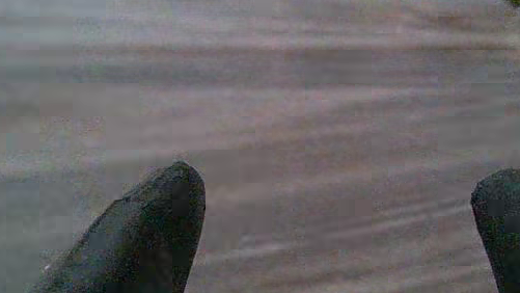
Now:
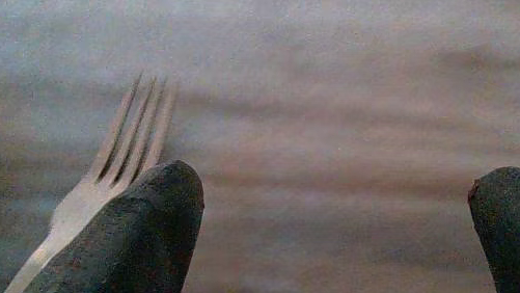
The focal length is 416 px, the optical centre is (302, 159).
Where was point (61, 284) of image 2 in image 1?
on the gripper
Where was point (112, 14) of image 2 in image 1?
out of view
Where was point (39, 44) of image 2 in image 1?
out of view
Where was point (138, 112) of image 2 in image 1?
out of view
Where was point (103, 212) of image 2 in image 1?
on the gripper
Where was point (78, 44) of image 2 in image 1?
out of view
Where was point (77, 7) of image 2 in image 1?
out of view
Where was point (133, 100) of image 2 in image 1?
out of view
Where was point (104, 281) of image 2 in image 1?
on the gripper
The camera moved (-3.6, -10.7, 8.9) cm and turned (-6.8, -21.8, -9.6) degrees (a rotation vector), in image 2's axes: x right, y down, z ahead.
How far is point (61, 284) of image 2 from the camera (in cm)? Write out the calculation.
Match in image 1: it moves with the camera, so can't triangulate
Depth by eye ≈ 5.8 cm
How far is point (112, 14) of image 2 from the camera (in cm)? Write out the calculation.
Match in image 1: out of view, so can't triangulate
Depth by eye ≈ 19.2 cm
